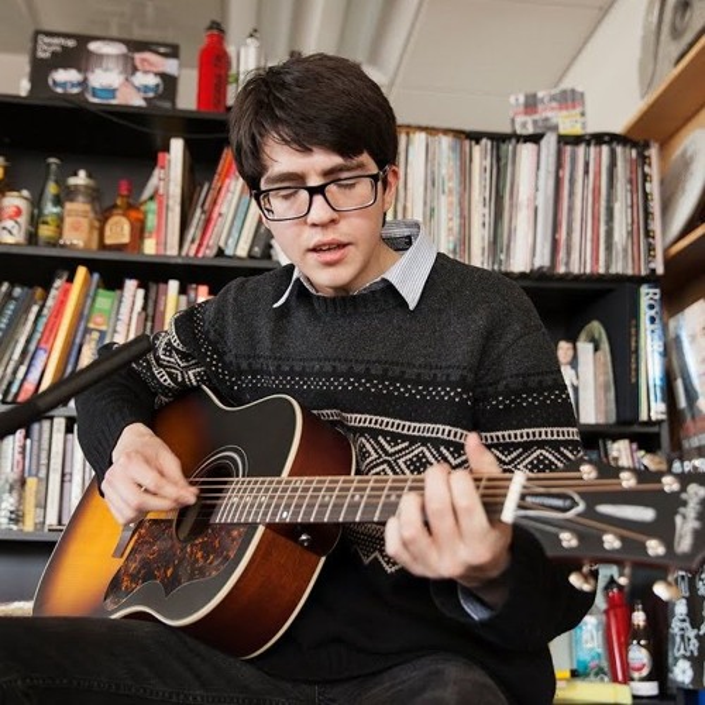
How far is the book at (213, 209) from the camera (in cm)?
214.1
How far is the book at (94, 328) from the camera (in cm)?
210.7
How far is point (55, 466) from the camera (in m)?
2.029
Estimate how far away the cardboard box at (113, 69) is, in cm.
219.9
